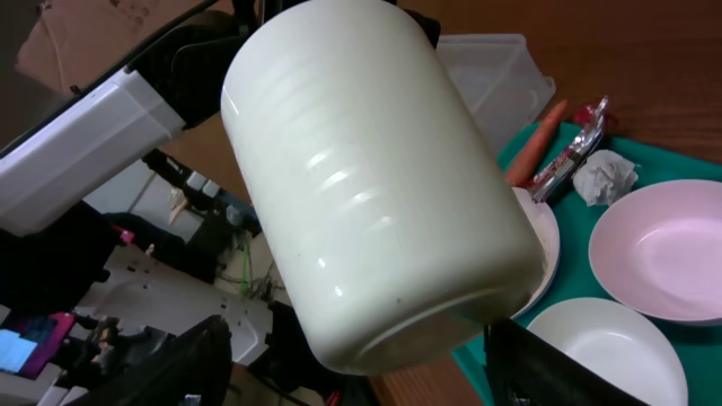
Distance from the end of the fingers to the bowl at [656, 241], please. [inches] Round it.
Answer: 14in
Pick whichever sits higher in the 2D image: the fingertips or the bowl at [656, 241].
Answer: The bowl at [656, 241]
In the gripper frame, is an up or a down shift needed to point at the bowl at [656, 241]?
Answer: Down
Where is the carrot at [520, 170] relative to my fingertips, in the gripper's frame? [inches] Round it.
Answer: Right by 8in, then down by 3in, then forward by 15in
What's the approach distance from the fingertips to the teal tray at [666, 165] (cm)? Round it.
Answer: 27cm
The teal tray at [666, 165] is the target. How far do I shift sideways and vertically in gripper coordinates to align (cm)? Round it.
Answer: Right by 30cm, then down by 4cm
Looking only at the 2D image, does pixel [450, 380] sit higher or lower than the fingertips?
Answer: Lower
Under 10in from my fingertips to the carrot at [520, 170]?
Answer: No
